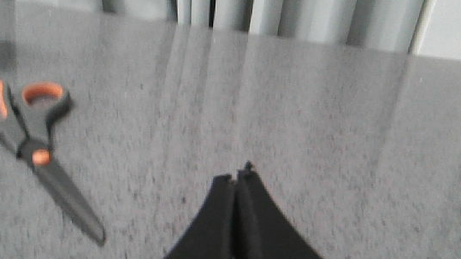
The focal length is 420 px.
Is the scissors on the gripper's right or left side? left
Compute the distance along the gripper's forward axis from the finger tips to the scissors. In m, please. 0.182 m
